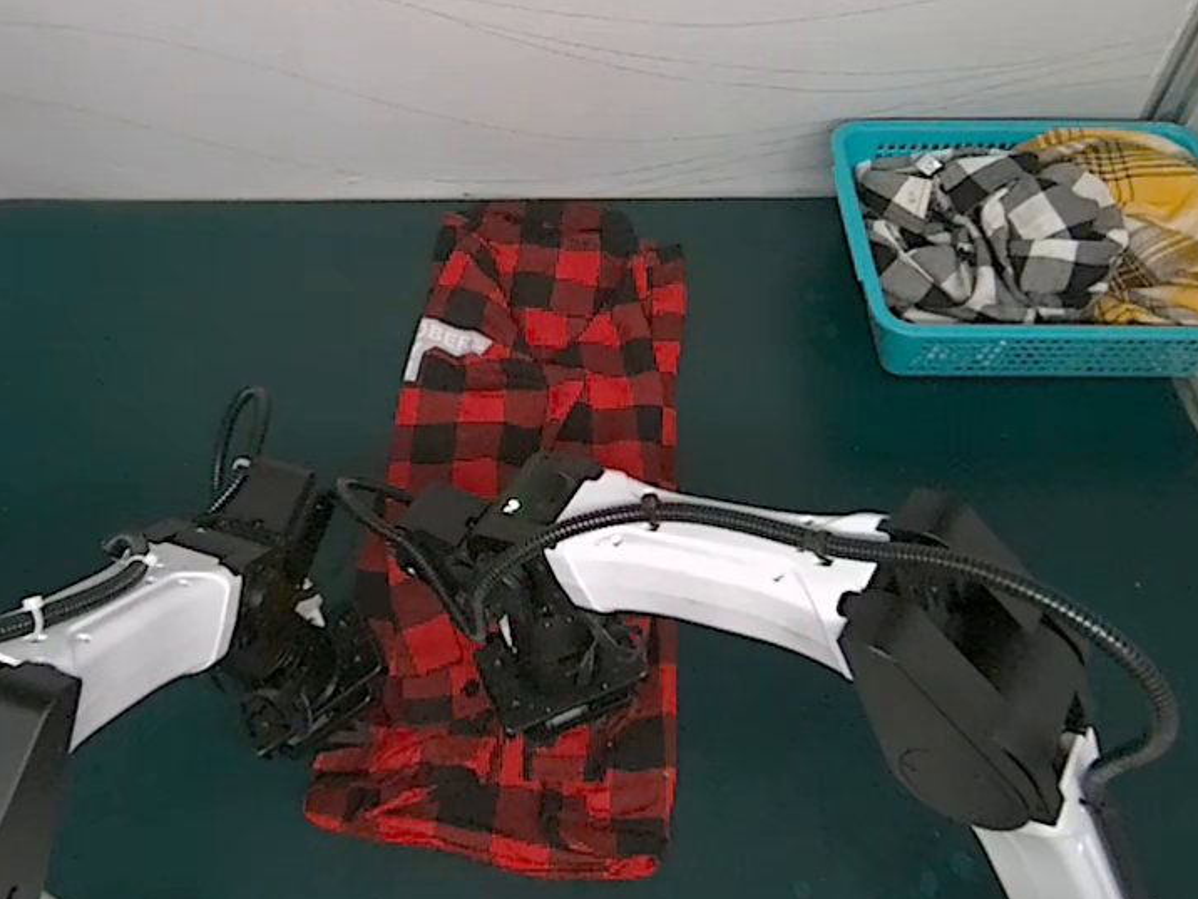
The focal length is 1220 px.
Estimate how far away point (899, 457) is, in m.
1.083
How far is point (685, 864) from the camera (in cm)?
83.2
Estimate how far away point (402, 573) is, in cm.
77.1
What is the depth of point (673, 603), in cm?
60.3
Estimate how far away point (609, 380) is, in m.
1.071
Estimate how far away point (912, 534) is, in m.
0.549
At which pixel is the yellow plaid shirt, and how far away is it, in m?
(1183, 256), 1.052 m
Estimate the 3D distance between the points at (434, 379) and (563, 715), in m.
0.379
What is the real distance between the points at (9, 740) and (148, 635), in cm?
13.6
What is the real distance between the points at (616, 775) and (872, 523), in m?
0.397
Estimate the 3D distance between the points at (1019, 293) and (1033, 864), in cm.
60.7
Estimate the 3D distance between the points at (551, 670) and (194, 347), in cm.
49.8
